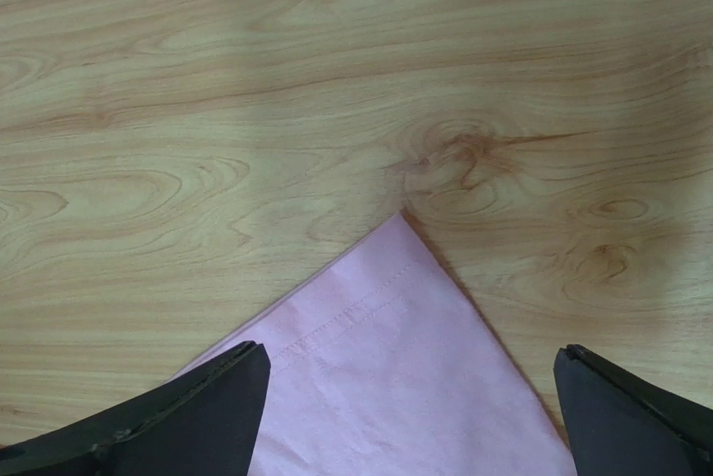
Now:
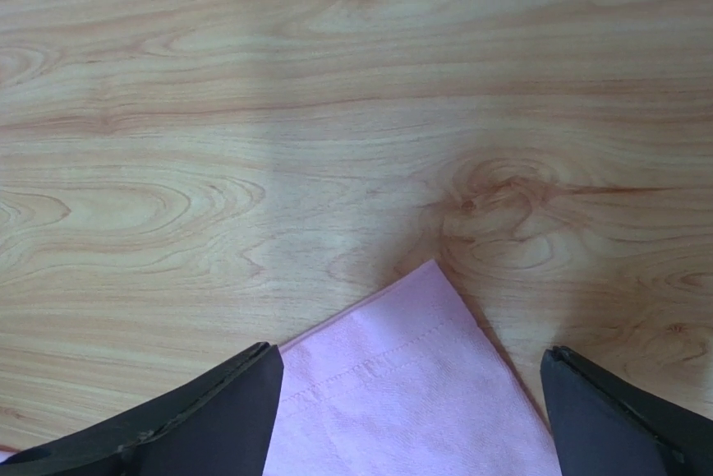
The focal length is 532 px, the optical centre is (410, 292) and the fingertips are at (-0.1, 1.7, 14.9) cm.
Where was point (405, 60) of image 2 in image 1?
[363, 44]
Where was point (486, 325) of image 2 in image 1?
[447, 265]
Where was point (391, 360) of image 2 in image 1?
[368, 305]
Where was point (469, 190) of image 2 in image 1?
[424, 149]
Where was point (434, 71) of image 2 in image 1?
[388, 51]
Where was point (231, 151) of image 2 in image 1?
[217, 134]
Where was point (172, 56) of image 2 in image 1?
[162, 54]
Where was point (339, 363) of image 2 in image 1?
[323, 315]
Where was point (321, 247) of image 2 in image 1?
[301, 211]
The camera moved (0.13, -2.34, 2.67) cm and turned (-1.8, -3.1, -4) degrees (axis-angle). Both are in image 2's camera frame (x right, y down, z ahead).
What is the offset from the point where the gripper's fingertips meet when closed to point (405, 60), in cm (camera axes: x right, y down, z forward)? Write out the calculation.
Same point in image 1: (363, 44)
Lens distortion: small
With the camera's turn undone = (363, 44) rotated by (1.8, 3.1, 4) degrees = (410, 22)
Parallax in y = 22 − 60 = -38 px
Pixels from centre = 22 − 292 = -270 px
Depth = (focal length × move down − pixels from centre × move ahead) ÷ parallax = (532 × (-2.34) − (-270) × 2.67) ÷ (-38) = (-1244.88 − (-720.9)) ÷ (-38) = -523.98 ÷ (-38) = 13.8 cm
Right of the camera = (x − centre x) × depth ÷ focal length = (405 − 410) × 13.8 ÷ 532 = -0.1 cm
Down from the camera = (y − centre y) × depth ÷ focal length = (60 − 292) × 13.8 ÷ 532 = -6.0 cm
From the fingertips = (right, down, depth) − fingertips = (-0.1, -6.0, 13.8) − (-0.1, 1.7, 14.9) = (0.0, -7.7, -1.1) cm
Would closing now pinch that exact spot? no
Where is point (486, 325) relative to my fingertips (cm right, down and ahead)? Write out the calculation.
Same point in image 1: (447, 265)
Lens distortion: small
With the camera's turn undone = (447, 265) rotated by (1.8, 3.1, 4) degrees = (479, 252)
Parallax in y = 252 − 325 = -73 px
Pixels from centre = 252 − 292 = -40 px
Depth = (focal length × move down − pixels from centre × move ahead) ÷ parallax = (532 × (-2.34) − (-40) × 2.67) ÷ (-73) = (-1244.88 − (-106.8)) ÷ (-73) = -1138.08 ÷ (-73) = 15.6 cm
Right of the camera = (x − centre x) × depth ÷ focal length = (486 − 410) × 15.6 ÷ 532 = 2.2 cm
Down from the camera = (y − centre y) × depth ÷ focal length = (325 − 292) × 15.6 ÷ 532 = 1.0 cm
From the fingertips = (right, down, depth) − fingertips = (2.2, 1.0, 15.6) − (-0.1, 1.7, 14.9) = (2.3, -0.7, 0.7) cm
Would closing now pinch that exact spot? maybe
